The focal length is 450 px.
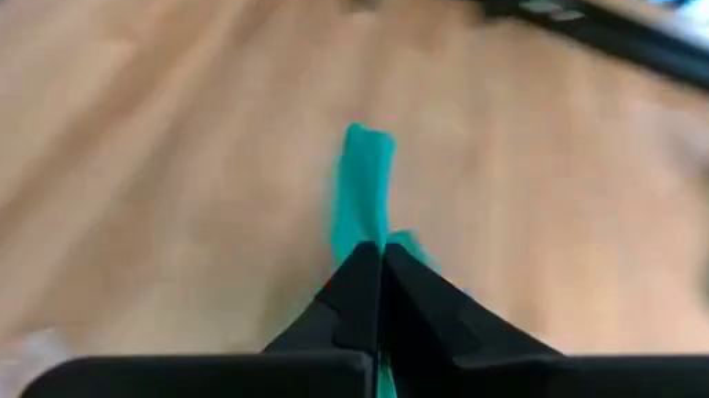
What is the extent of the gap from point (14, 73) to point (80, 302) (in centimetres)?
15.8

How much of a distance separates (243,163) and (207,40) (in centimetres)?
11.4

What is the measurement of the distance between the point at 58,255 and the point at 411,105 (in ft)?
0.825

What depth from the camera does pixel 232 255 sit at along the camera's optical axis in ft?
0.786

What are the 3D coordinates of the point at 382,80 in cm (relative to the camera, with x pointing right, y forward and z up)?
(2.2, 35.2, 9.4)

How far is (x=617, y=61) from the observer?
473 millimetres

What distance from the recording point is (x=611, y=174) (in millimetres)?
367

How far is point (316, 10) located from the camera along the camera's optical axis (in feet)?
1.237

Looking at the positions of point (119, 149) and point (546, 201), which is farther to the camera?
point (546, 201)

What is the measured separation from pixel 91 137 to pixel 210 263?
0.348 feet

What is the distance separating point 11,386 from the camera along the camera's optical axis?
180 mm

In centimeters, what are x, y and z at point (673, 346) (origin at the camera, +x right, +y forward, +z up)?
(20.1, 28.9, -9.3)

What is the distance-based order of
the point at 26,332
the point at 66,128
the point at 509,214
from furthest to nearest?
the point at 509,214 → the point at 66,128 → the point at 26,332

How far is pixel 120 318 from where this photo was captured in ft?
0.677

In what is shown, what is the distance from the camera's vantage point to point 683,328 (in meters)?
0.300

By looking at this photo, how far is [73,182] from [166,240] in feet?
0.201

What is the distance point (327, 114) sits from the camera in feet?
1.033

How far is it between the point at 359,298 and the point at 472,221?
0.236m

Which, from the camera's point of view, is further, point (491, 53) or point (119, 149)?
point (491, 53)

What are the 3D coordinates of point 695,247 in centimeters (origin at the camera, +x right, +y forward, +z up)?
(25.9, 34.7, -3.6)

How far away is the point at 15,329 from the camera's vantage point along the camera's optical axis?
192mm

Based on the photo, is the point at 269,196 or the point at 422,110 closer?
the point at 269,196

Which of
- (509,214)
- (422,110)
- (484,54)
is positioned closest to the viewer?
(509,214)
